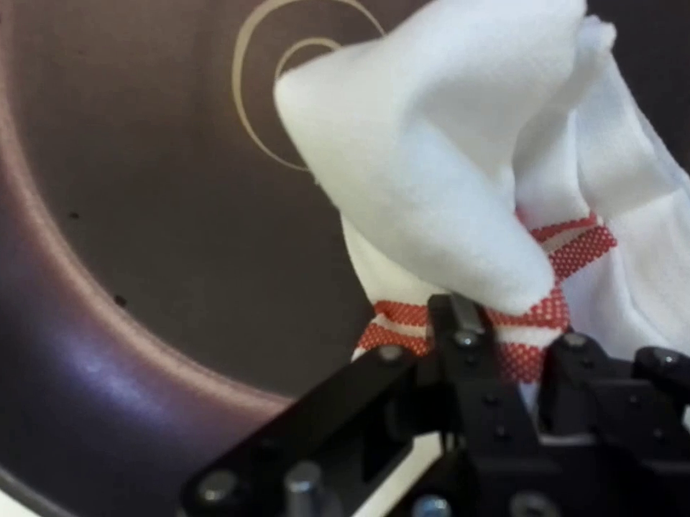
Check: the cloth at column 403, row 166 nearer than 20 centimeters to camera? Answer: Yep.
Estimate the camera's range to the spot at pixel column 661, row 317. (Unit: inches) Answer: 6.1 inches.
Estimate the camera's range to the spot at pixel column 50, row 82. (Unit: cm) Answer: 20.1 centimeters.
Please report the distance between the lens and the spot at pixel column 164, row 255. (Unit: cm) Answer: 21.0 centimeters.
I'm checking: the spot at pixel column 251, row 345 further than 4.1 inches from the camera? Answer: Yep.
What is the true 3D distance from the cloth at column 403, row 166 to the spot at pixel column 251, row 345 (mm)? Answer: 127 millimeters.
